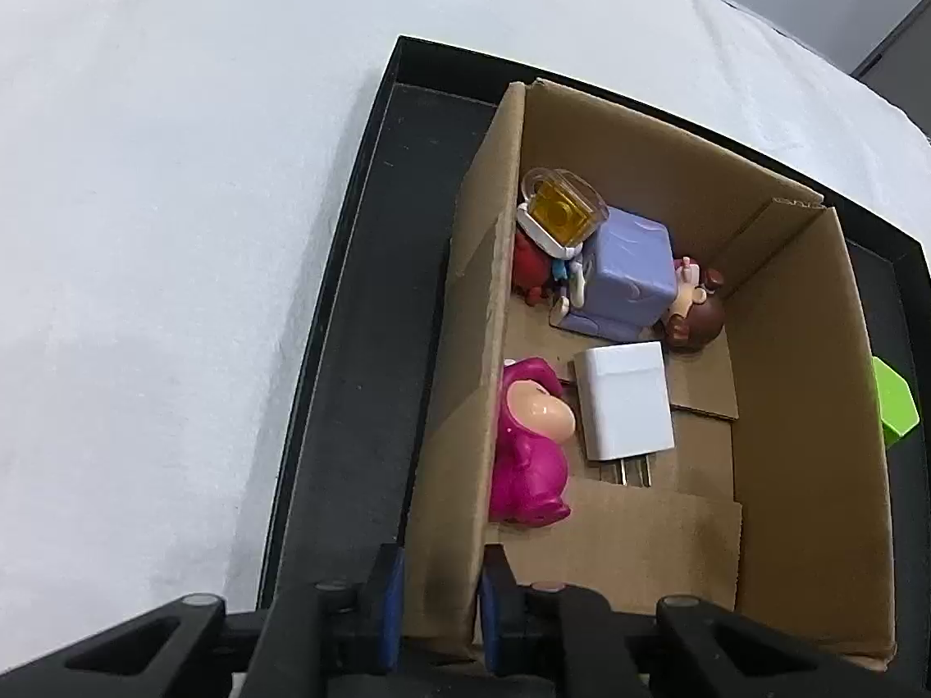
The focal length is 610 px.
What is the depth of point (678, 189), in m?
0.242
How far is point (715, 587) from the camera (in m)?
0.249
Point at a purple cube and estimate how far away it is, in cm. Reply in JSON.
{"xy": [628, 269], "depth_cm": 24.2}
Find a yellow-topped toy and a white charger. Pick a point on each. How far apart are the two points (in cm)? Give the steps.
Yellow-topped toy: pixel (563, 212), depth ≈ 24.1 cm
White charger: pixel (622, 404), depth ≈ 24.7 cm
Difference across the image ≈ 8.3 cm
Depth difference = 24.7 − 24.1 = 0.6 cm
Total distance = √(difference across the image² + depth difference²) = √(8.3² + 0.6²) = 8.3 cm
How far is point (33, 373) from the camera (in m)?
0.227
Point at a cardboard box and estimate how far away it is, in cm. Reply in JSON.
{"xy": [813, 441], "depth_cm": 22.3}
